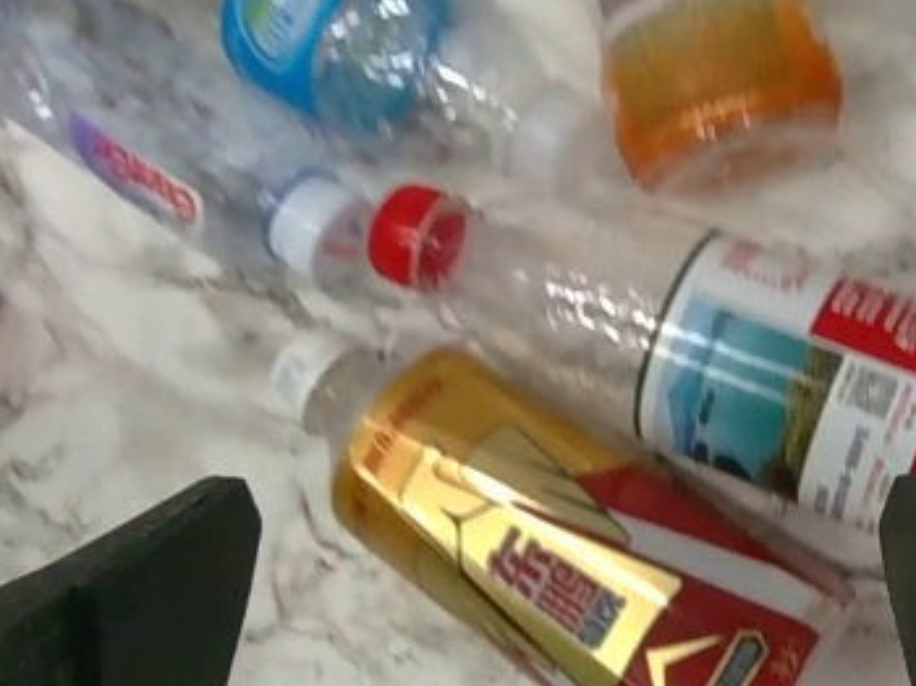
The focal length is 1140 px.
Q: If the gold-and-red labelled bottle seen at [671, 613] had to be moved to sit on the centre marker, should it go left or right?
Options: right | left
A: left
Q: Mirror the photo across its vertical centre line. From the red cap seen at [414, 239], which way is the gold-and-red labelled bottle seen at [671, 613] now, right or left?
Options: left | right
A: left
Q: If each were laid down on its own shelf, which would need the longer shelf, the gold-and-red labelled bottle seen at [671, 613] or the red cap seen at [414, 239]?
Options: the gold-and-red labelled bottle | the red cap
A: the gold-and-red labelled bottle
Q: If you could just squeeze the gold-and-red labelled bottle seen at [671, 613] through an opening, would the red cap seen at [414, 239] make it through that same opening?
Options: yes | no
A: yes
